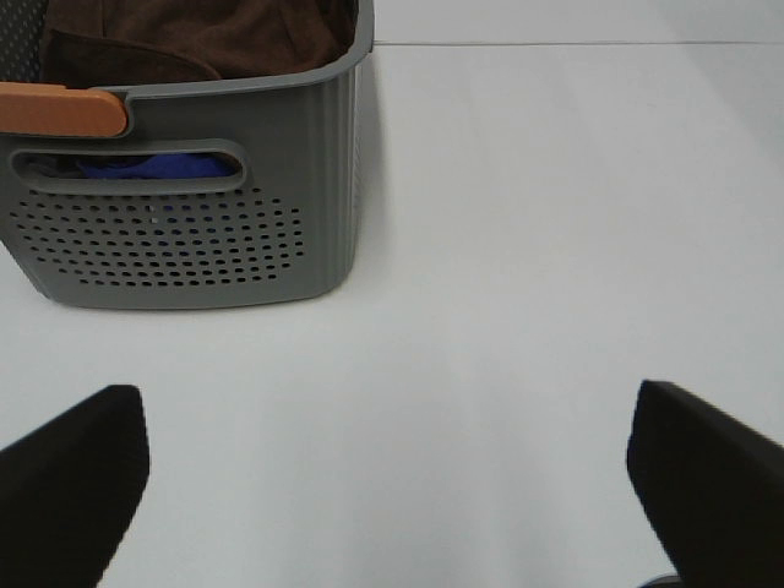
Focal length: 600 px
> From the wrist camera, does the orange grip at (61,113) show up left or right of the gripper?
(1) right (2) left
(2) left
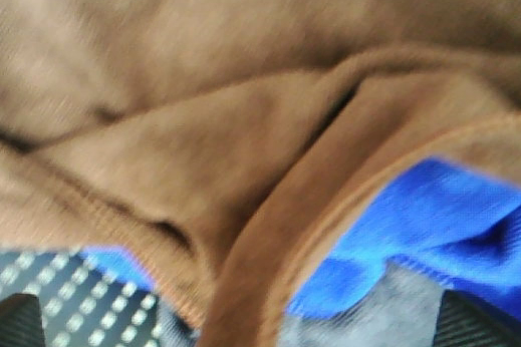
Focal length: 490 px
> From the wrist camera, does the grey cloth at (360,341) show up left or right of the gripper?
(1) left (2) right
(2) right
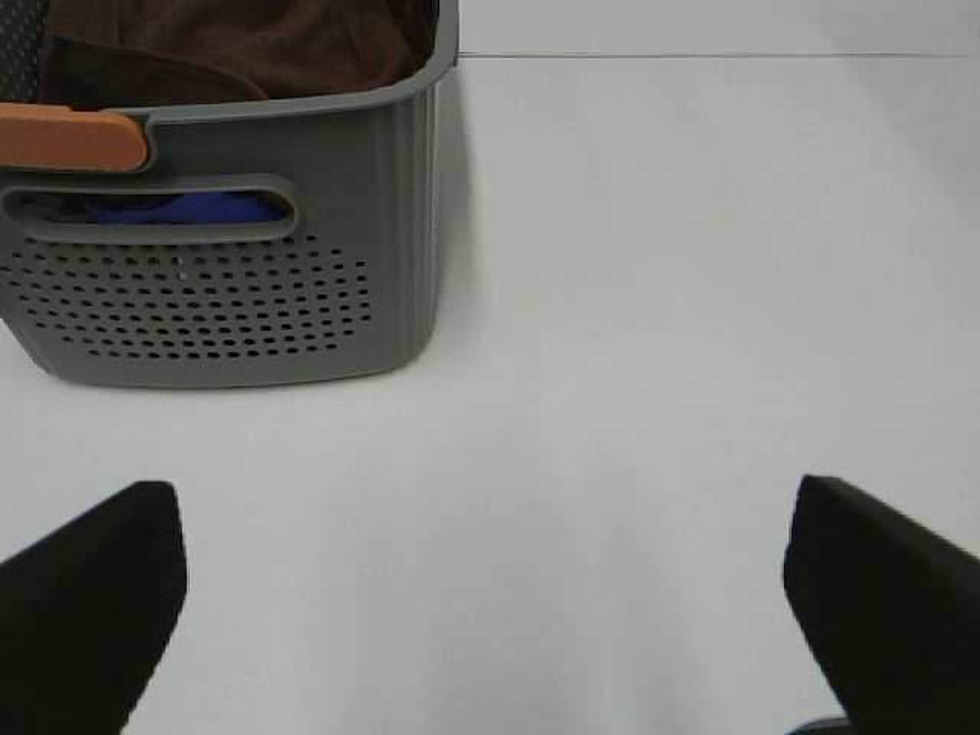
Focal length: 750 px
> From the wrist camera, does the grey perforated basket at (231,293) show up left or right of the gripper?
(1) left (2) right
(1) left
